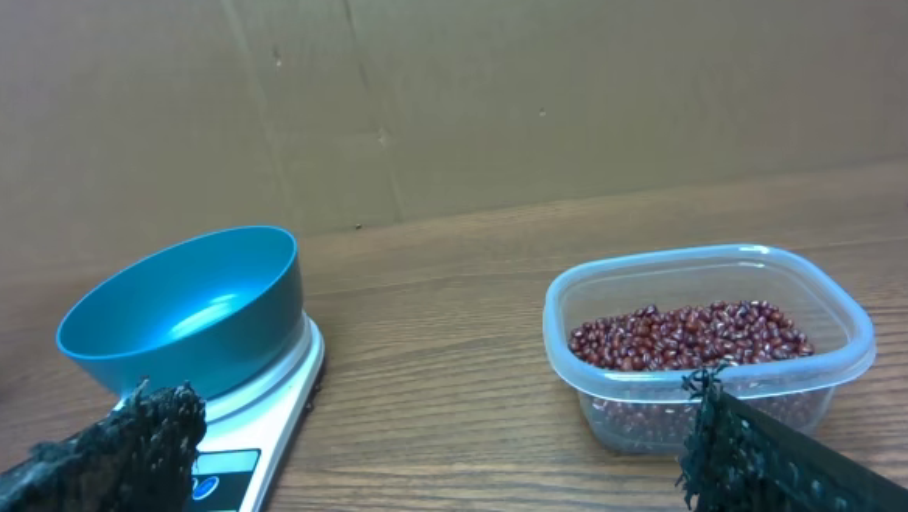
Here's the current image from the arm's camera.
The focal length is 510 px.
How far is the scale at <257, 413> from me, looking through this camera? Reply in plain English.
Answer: 0.34 meters, roughly.
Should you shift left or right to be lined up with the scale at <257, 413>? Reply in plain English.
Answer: Left for the scale at <257, 413>.
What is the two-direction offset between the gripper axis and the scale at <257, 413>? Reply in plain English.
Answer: Shift 0.13 meters left and 0.19 meters down.
